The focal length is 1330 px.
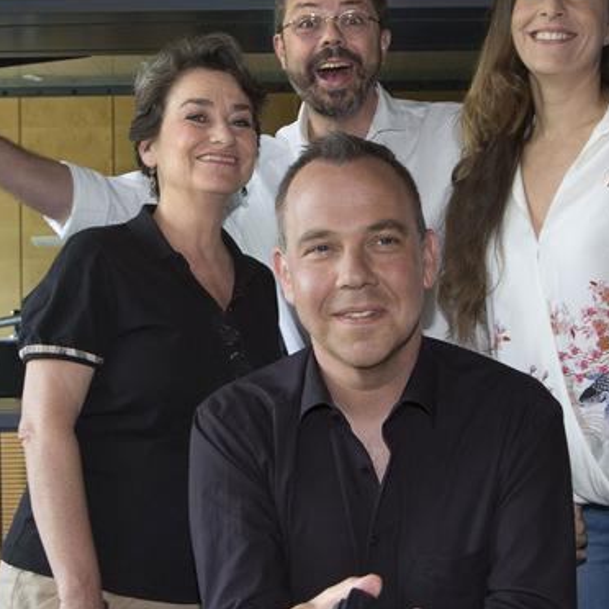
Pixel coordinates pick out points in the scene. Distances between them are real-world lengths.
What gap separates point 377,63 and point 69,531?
0.99 metres

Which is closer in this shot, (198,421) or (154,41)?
(198,421)

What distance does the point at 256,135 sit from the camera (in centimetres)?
200

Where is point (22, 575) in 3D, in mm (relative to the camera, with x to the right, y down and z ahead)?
(-386, 371, 1841)

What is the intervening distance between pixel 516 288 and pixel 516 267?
30 millimetres

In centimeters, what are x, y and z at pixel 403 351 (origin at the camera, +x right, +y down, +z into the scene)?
(11, 5, 147)

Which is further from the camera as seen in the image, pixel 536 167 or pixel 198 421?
pixel 536 167

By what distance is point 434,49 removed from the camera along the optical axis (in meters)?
4.01

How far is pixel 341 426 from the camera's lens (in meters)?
1.43

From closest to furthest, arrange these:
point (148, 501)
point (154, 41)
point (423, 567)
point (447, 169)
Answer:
point (423, 567) → point (148, 501) → point (447, 169) → point (154, 41)

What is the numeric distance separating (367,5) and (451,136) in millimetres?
270

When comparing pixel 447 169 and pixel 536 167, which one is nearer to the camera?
pixel 536 167

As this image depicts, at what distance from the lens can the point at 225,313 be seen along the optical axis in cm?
190

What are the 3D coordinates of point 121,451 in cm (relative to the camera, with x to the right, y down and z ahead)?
(-25, 20, 182)

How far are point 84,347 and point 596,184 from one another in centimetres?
72

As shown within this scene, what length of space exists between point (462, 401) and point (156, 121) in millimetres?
799

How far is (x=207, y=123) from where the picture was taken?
77.2 inches

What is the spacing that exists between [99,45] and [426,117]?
1702 mm

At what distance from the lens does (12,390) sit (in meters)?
5.09

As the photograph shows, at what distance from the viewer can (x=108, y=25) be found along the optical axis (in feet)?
11.7

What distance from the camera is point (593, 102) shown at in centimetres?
186

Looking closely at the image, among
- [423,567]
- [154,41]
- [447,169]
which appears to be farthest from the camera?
[154,41]

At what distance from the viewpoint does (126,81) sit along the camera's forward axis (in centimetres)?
580
